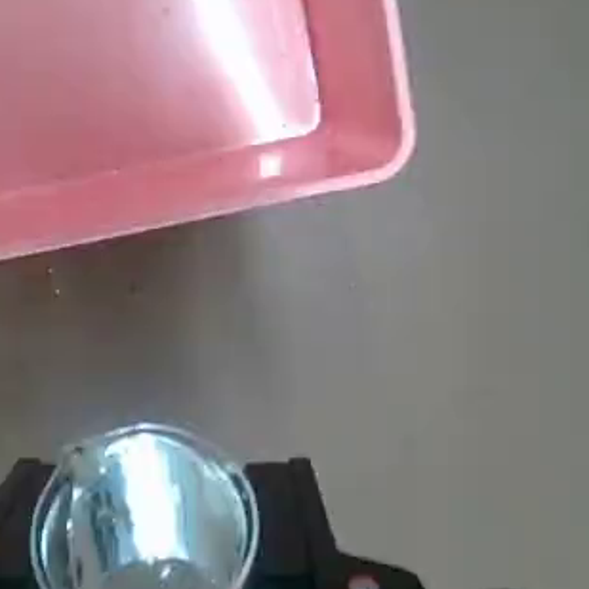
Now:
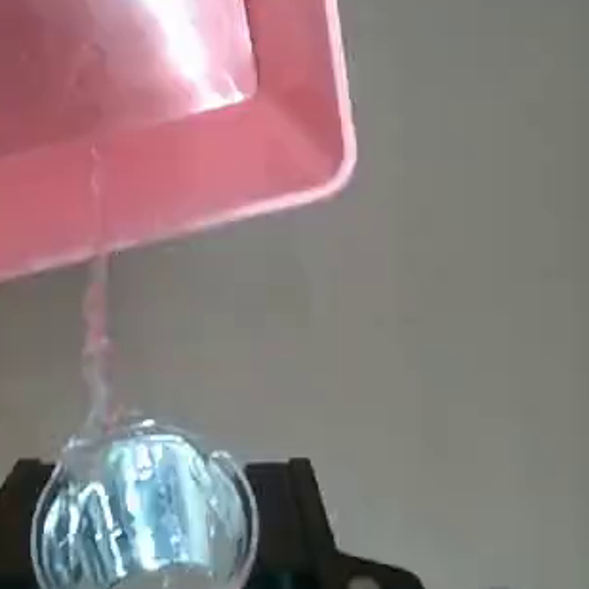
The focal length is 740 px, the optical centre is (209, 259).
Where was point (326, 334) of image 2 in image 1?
[392, 394]
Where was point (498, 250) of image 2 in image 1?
[579, 310]
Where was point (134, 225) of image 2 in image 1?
[185, 206]
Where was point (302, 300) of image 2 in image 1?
[365, 352]
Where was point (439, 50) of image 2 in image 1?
[505, 92]
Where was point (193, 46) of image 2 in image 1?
[257, 78]
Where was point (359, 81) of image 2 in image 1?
[423, 120]
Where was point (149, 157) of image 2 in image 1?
[208, 172]
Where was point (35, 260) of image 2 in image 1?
[83, 233]
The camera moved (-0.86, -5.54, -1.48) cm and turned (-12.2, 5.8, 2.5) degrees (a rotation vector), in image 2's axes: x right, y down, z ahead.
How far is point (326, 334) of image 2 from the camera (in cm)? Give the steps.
Match in image 1: (392, 394)
Lens distortion: small
With the camera's turn undone = (392, 394) rotated by (12.2, -5.8, -2.5) degrees = (314, 228)
Parallax in y = 228 - 334 = -106 px
Pixels from centre = 228 - 259 = -31 px
Depth = (focal length * move down - pixels from centre * move ahead) / parallax = (740 * (-5.54) - (-31) * (-1.48)) / (-106) = (-4099.6 - 45.88) / (-106) = -4145.48 / (-106) = 39.1 cm
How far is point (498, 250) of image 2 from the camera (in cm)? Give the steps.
Match in image 1: (579, 310)
Lens distortion: small
With the camera's turn undone = (579, 310) rotated by (12.2, -5.8, -2.5) degrees = (491, 139)
Parallax in y = 139 - 250 = -111 px
Pixels from centre = 139 - 259 = -120 px
Depth = (focal length * move down - pixels from centre * move ahead) / parallax = (740 * (-5.54) - (-120) * (-1.48)) / (-111) = (-4099.6 - 177.6) / (-111) = -4277.2 / (-111) = 38.5 cm
